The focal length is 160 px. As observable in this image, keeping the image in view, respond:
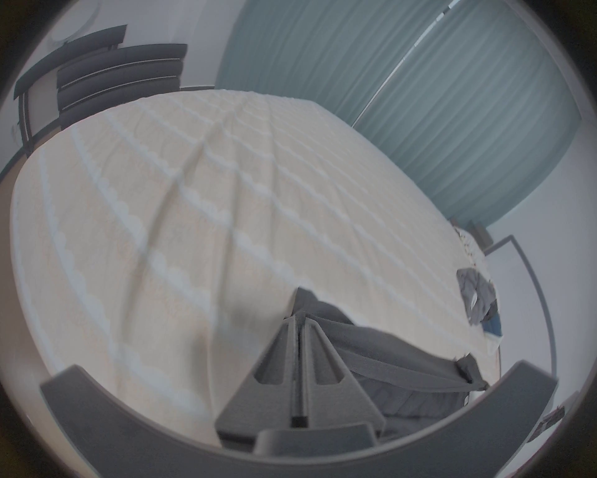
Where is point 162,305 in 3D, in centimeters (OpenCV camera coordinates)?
(-10.9, 5.4, 10.1)

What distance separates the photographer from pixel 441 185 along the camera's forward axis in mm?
1126

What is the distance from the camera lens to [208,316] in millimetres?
114

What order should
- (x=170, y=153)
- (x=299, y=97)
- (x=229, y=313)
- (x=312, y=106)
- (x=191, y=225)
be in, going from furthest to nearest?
(x=299, y=97)
(x=312, y=106)
(x=170, y=153)
(x=191, y=225)
(x=229, y=313)

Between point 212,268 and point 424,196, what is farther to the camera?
point 424,196

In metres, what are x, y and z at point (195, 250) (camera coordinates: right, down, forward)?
(-0.096, 0.011, 0.137)

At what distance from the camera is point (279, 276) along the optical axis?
0.165m

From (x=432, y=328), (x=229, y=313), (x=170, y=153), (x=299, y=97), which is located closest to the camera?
(x=229, y=313)

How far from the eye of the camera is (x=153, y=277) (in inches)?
4.20

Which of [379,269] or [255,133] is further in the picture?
[255,133]

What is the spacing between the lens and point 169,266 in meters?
0.118

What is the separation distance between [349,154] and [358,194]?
0.793 feet

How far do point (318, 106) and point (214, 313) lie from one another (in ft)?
4.107

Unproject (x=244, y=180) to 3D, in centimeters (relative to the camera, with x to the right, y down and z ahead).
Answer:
(-7.3, -8.0, 21.0)

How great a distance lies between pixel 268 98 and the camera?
523mm

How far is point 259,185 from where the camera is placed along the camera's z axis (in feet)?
0.716

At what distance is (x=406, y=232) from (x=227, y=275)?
0.438 m

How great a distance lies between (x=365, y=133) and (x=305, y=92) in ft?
2.196

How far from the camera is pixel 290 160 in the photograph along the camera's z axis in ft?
0.966

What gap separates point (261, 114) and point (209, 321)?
1.599 ft

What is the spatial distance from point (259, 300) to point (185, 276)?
0.229 feet

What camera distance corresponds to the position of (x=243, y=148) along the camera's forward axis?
0.820ft
